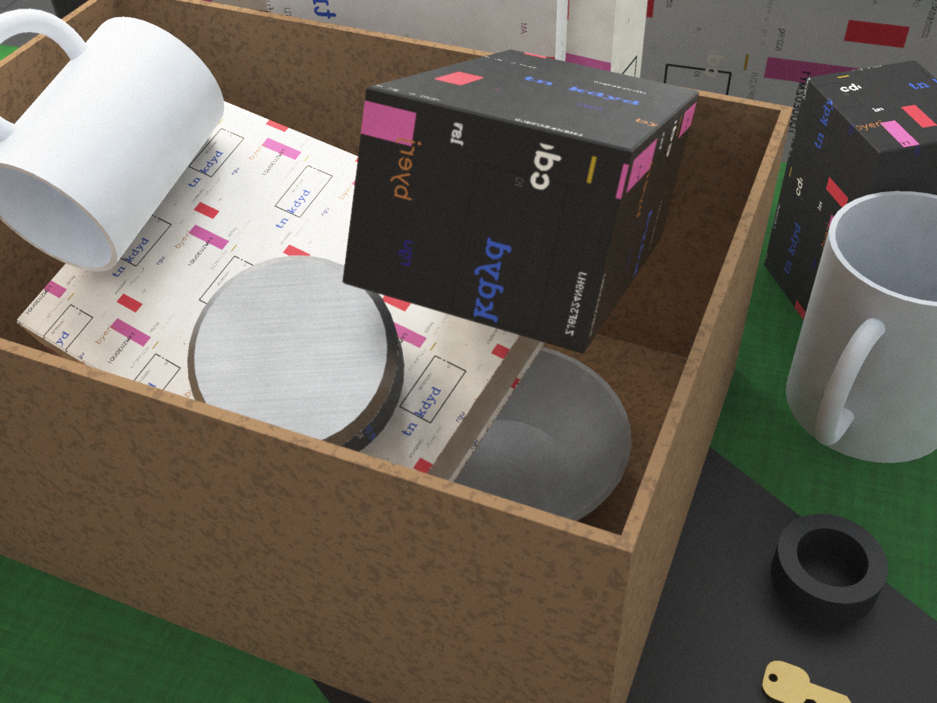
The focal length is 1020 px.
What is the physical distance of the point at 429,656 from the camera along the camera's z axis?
0.393 m

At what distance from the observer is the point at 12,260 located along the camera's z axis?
553 mm

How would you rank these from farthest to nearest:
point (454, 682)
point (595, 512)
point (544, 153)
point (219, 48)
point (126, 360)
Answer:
point (219, 48)
point (595, 512)
point (126, 360)
point (454, 682)
point (544, 153)

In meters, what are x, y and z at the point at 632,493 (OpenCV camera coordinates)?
(0.084, 0.072, 0.519)

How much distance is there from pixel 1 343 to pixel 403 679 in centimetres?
20.3

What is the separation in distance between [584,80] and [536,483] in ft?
0.668

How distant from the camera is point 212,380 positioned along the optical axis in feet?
1.318

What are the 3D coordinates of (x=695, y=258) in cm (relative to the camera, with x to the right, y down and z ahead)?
(12.0, -4.9, 53.8)

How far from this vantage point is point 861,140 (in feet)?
1.690

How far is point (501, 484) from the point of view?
0.520m

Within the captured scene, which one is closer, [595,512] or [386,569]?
[386,569]

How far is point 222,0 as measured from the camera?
1.106 m

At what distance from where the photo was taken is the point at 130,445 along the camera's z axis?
37.5 centimetres

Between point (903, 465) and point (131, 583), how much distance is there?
0.389m

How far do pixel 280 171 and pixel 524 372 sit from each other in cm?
16.4

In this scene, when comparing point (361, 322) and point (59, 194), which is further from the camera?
point (59, 194)

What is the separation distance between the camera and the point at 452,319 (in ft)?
1.472
